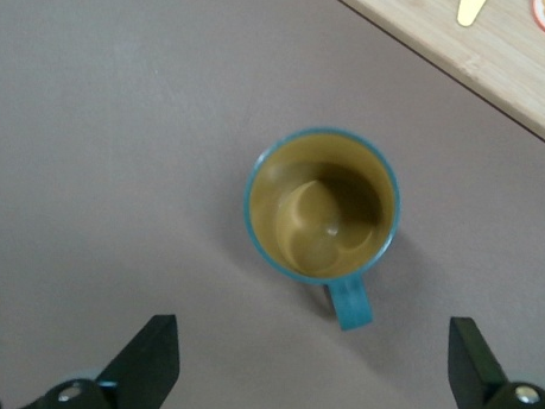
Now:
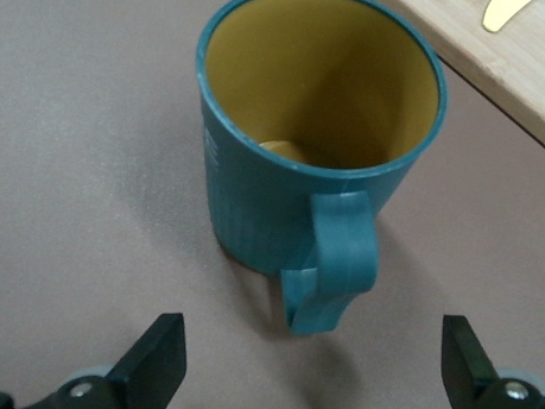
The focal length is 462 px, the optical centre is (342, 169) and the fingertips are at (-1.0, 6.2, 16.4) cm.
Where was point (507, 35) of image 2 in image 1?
[481, 23]
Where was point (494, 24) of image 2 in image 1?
[467, 18]
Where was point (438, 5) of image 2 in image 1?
[416, 11]
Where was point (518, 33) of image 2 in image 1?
[491, 18]
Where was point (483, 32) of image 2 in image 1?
[459, 28]
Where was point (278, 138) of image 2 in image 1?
[307, 181]
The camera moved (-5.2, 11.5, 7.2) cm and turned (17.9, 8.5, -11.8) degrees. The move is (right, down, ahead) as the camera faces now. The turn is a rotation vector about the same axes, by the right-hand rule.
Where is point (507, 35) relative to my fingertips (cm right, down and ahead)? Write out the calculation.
Same point in image 1: (481, 23)
Lens distortion: small
Without the rotation = (481, 23) rotated by (-17.9, -8.5, 11.8) degrees = (416, 196)
Disparity in y = 196 − 35 = 161 px
Pixels from centre = 196 − 169 = 27 px
Depth = (focal length × move down − pixels from centre × move ahead) ÷ disparity = (462 × 11.5 − 27 × 7.2) ÷ 161 = (5313 − 194.4) ÷ 161 = 5118.6 ÷ 161 = 31.8 cm
Right of the camera ≈ 11.5 cm
Down from the camera ≈ -9.3 cm
From the fingertips = (right, down, depth) − fingertips = (11.5, -9.3, 31.8) − (-1.0, 6.2, 16.4) = (12.5, -15.5, 15.4) cm
Between the fingers? no
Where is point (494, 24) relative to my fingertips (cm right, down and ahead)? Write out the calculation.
Same point in image 1: (467, 18)
Lens distortion: small
Without the rotation = (467, 18) rotated by (-17.9, -8.5, 11.8) degrees = (404, 188)
Disparity in y = 188 − 24 = 164 px
Pixels from centre = 188 − 169 = 19 px
Depth = (focal length × move down − pixels from centre × move ahead) ÷ disparity = (462 × 11.5 − 19 × 7.2) ÷ 164 = (5313 − 136.8) ÷ 164 = 5176.2 ÷ 164 = 31.6 cm
Right of the camera = (x − centre x) × depth ÷ focal length = (494 − 342) × 31.6 ÷ 462 = 10.4 cm
Down from the camera = (y − centre y) × depth ÷ focal length = (24 − 169) × 31.6 ÷ 462 = -9.9 cm
From the fingertips = (right, down, depth) − fingertips = (10.4, -9.9, 31.6) − (-1.0, 6.2, 16.4) = (11.4, -16.1, 15.2) cm
Between the fingers? no
